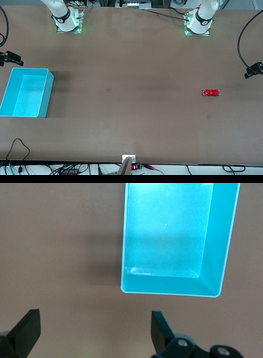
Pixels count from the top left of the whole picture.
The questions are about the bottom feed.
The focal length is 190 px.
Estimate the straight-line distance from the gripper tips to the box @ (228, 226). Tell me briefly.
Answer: I'd put it at 0.396 metres.
